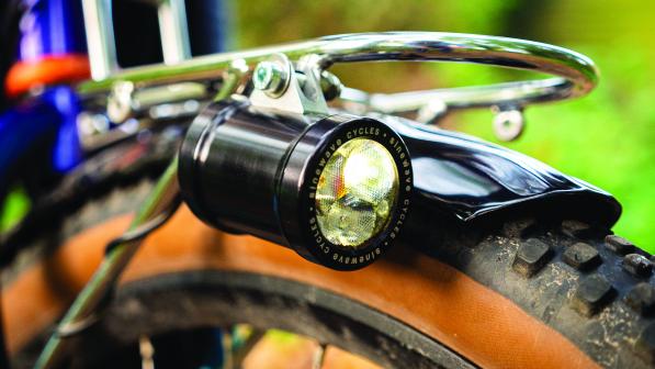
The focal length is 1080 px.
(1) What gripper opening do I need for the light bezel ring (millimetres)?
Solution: 45 mm.
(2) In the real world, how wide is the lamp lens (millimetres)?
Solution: 34 mm.
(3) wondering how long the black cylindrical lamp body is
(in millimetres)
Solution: 73 mm.
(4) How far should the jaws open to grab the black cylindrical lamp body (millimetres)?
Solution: 40 mm.
